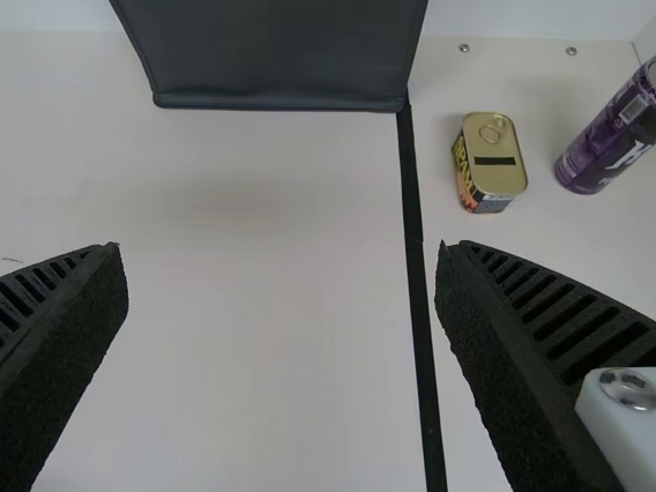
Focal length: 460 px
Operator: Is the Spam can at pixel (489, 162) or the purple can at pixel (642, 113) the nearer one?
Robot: the purple can
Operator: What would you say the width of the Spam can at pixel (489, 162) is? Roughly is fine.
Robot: ~7 centimetres
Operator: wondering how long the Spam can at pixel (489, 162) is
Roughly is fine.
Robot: ~11 centimetres
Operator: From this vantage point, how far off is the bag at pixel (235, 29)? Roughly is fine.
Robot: ~45 centimetres
